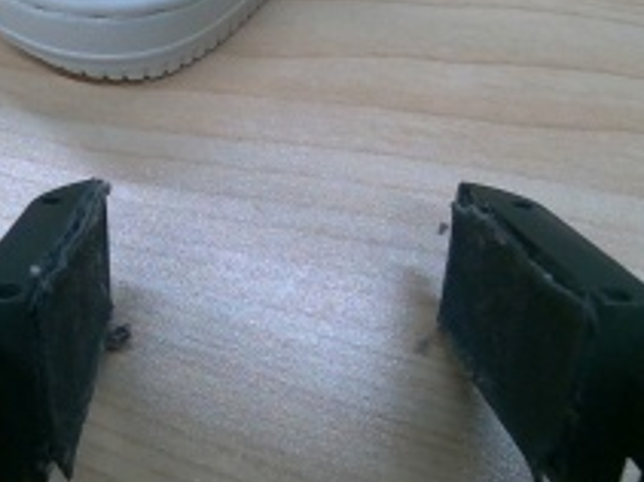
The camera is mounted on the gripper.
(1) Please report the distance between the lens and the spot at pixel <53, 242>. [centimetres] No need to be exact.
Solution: 7
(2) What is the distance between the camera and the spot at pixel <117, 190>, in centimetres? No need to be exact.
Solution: 12
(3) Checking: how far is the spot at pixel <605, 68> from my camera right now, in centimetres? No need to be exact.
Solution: 14
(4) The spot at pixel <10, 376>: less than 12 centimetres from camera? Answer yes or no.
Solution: yes
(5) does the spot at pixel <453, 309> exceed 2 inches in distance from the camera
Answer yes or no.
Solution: yes
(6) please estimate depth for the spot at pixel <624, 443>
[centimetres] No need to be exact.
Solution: 7
